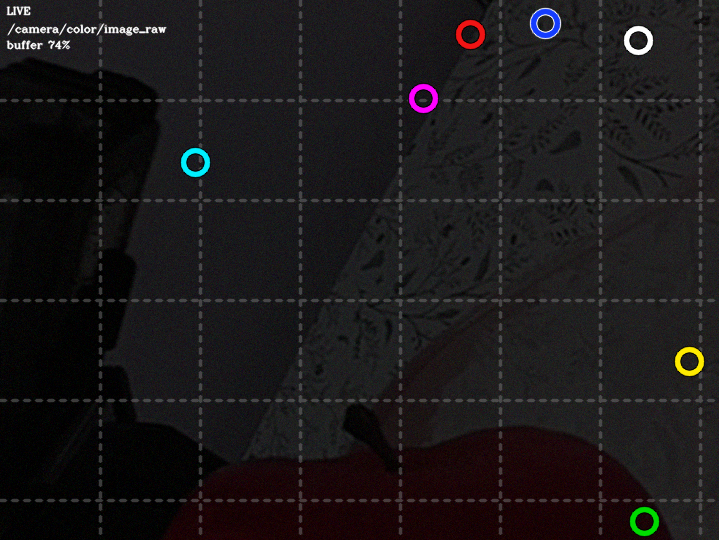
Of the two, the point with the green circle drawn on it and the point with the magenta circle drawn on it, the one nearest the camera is the point with the green circle drawn on it.
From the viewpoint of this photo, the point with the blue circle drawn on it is 66.5 centimeters away.
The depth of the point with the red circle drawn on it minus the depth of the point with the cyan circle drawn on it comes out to 12.0 centimeters.
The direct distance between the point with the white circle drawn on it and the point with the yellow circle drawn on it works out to 28.6 centimeters.
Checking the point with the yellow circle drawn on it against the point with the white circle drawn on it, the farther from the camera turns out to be the point with the white circle drawn on it.
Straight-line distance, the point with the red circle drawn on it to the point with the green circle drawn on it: 82.2 centimeters.
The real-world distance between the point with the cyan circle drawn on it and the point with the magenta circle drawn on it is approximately 26.8 centimeters.
